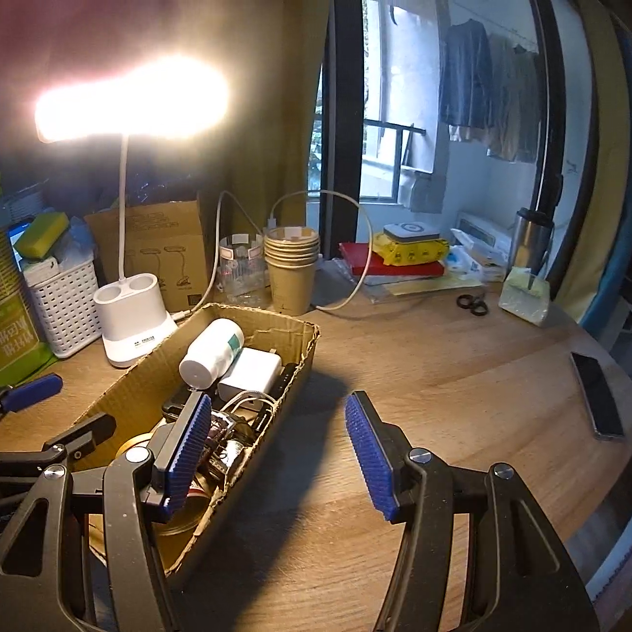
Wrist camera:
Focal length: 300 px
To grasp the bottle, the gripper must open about 0.04 m.
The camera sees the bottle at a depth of 0.27 m.
